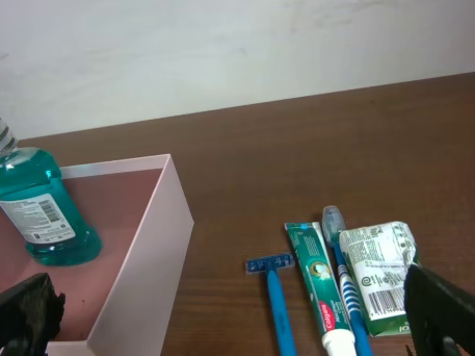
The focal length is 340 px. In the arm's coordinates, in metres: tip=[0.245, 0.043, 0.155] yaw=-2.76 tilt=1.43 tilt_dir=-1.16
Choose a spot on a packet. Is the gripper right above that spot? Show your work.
Packet: pixel (375, 273)
Going straight down, the gripper lands: below the image
Error right in the image ≈ 0.089 m
Error up in the image ≈ 0.102 m
Image right, in the arm's axes = (cos(yaw), sin(yaw)) = (cos(-2.76), sin(-2.76)) = (-0.928, -0.372)
Image up, in the arm's axes = (-sin(yaw), cos(yaw)) = (0.372, -0.928)
Move = error right × image right + error up × image up = 0.089 × (-0.928, -0.372) + 0.102 × (0.372, -0.928) = (-0.045, -0.128) m
Goal = tip + move = (0.245, 0.043) + (-0.045, -0.128) = (0.200, -0.085) m
Distance to move = √((-0.045)² + (-0.128)²) = 0.136 m
Lined up (within 0.02 m)? 0.136 ≥ 0.02, so no
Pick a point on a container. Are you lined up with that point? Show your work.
Container: pixel (158, 253)
Going straight down, the gripper lands: below the image
Error right in the image ≈ -0.072 m
Error up in the image ≈ 0.131 m
Image right, in the arm's axes = (cos(yaw), sin(yaw)) = (cos(-2.76), sin(-2.76)) = (-0.928, -0.372)
Image up, in the arm's axes = (-sin(yaw), cos(yaw)) = (0.372, -0.928)
Move = error right × image right + error up × image up = -0.072 × (-0.928, -0.372) + 0.131 × (0.372, -0.928) = (0.116, -0.095) m
Goal = tip + move = (0.245, 0.043) + (0.116, -0.095) = (0.361, -0.052) m
Distance to move = √(0.116² + (-0.095)²) = 0.150 m
Lined up (within 0.02 m)? 0.150 ≥ 0.02, so no
